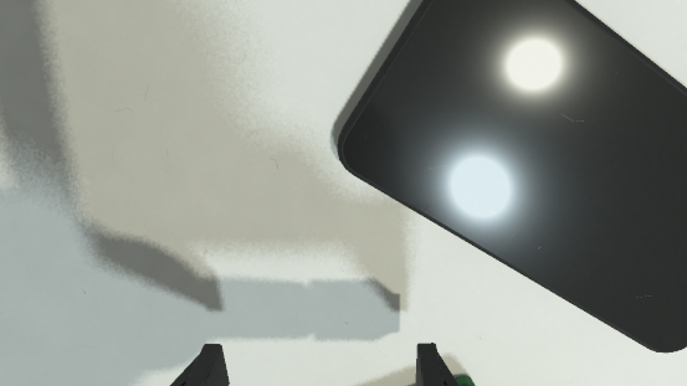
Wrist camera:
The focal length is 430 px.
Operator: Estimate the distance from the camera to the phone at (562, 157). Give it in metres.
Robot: 0.129 metres.
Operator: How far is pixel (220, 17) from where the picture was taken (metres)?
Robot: 0.126 metres.
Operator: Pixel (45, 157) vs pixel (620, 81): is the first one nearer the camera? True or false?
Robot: False.
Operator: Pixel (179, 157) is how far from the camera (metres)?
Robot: 0.146 metres.
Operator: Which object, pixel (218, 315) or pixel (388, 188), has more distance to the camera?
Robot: Pixel (218, 315).
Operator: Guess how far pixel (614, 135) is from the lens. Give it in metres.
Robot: 0.125 metres.
